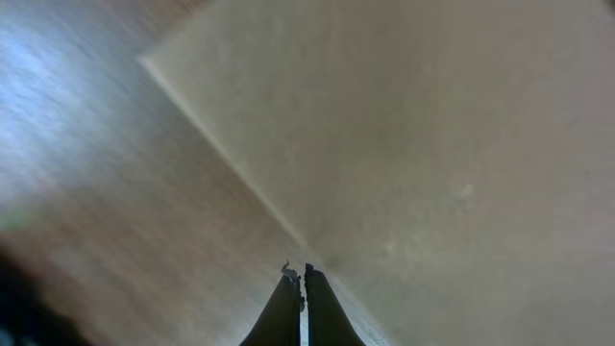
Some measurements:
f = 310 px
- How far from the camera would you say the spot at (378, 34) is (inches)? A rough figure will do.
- approximately 8 inches
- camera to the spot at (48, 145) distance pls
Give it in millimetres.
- approximately 235 millimetres
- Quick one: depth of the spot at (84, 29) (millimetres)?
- approximately 222 millimetres
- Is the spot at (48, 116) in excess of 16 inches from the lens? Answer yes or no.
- no
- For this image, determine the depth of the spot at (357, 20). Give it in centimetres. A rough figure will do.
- approximately 21 centimetres
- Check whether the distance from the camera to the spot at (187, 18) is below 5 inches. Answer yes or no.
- no
